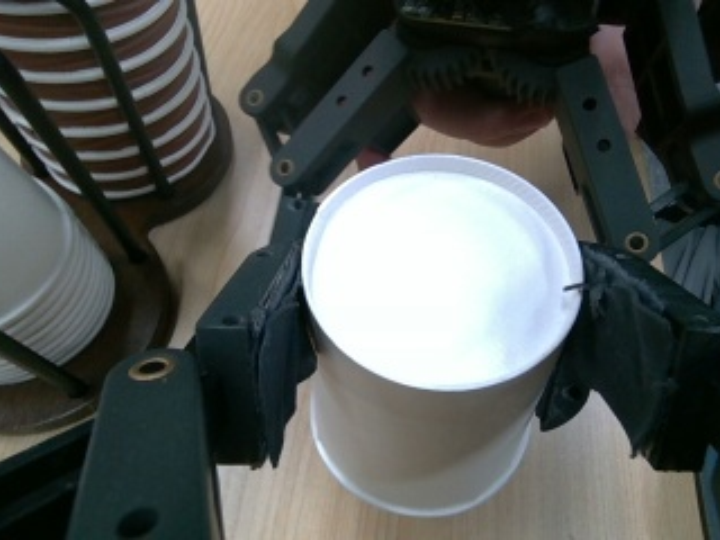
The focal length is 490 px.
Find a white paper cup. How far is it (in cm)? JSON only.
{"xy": [444, 257], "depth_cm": 9.4}
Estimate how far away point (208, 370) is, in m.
0.073
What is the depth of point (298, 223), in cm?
13.3
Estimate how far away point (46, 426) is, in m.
0.197
